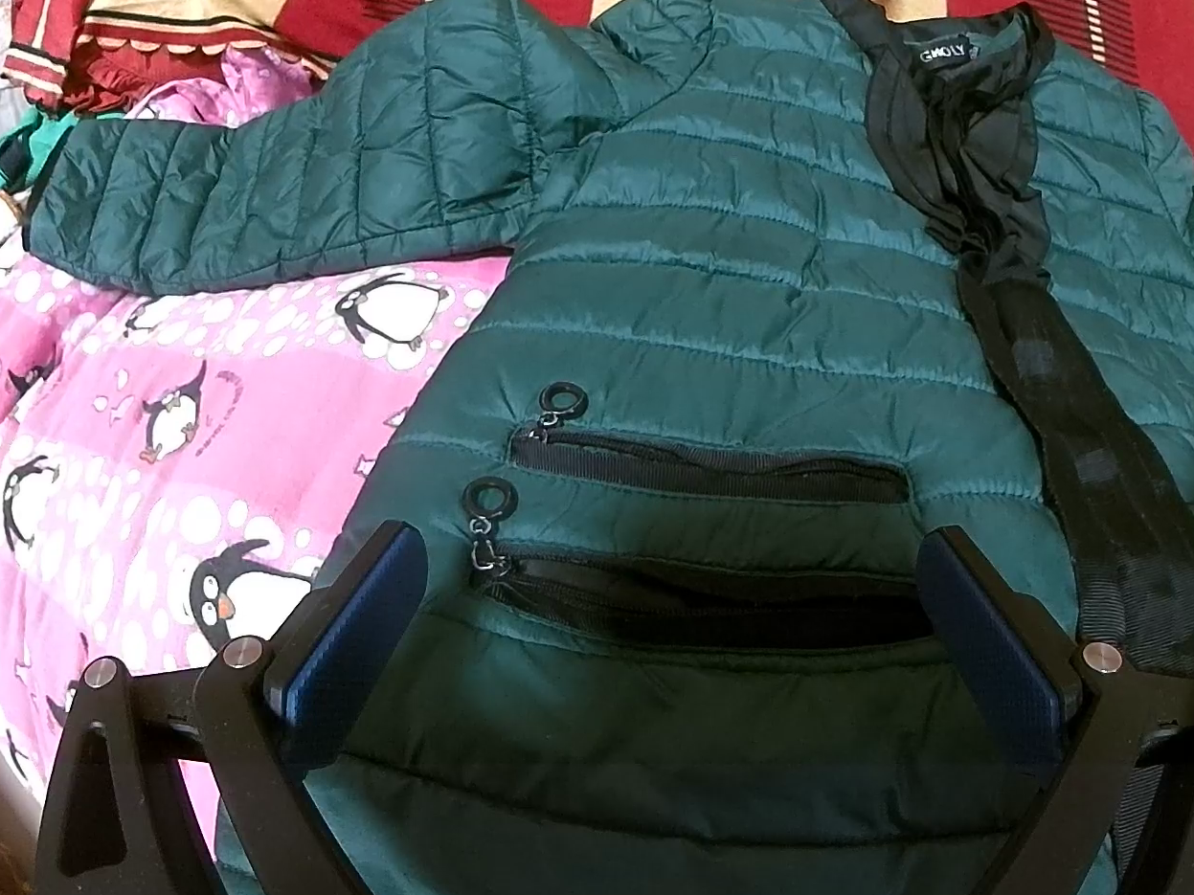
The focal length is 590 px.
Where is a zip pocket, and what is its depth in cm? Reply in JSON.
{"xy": [543, 447], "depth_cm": 15.9}
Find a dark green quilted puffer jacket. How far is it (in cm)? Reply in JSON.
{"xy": [574, 784], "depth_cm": 9.2}
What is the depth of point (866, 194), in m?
0.28
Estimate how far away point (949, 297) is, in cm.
22.9
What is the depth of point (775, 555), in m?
0.14
